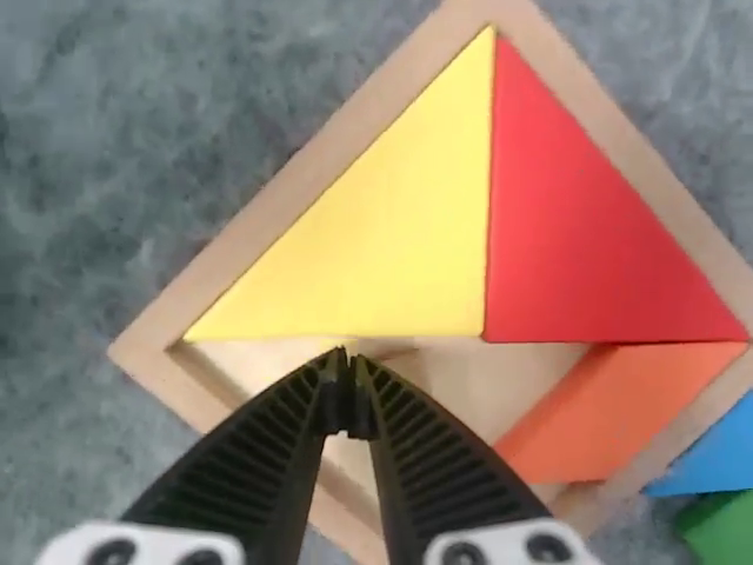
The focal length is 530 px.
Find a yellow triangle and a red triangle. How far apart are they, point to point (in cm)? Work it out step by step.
Yellow triangle: at (385, 256), depth ≈ 11.8 cm
Red triangle: at (584, 265), depth ≈ 12.2 cm
Difference across the image ≈ 4.6 cm
Depth difference = 12.2 − 11.8 = 0.4 cm
Straight-line distance = √(difference across the image² + depth difference²) = √(4.6² + 0.4²) = 4.6 cm
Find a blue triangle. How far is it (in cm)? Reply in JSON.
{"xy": [718, 464], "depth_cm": 13.9}
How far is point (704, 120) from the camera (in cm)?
13.0
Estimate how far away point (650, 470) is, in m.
0.137
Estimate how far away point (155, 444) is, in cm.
13.0
